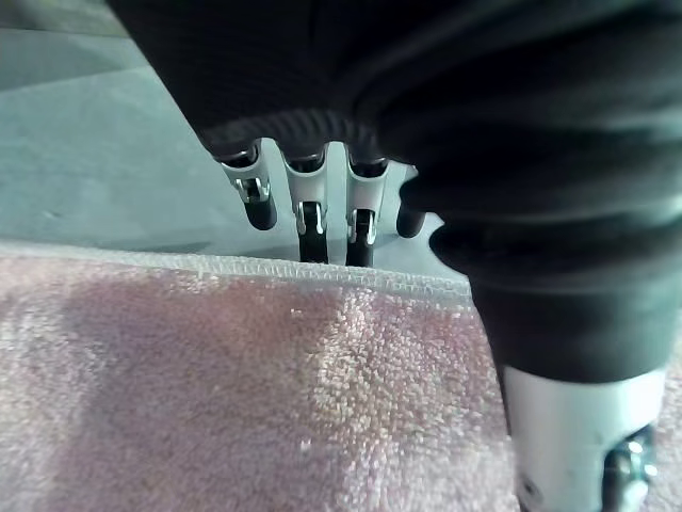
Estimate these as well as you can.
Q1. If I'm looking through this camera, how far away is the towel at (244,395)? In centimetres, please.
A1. About 12.4 cm.

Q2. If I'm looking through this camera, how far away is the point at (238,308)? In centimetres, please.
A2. About 13.5 cm.

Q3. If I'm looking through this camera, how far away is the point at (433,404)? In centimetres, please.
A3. About 11.8 cm.

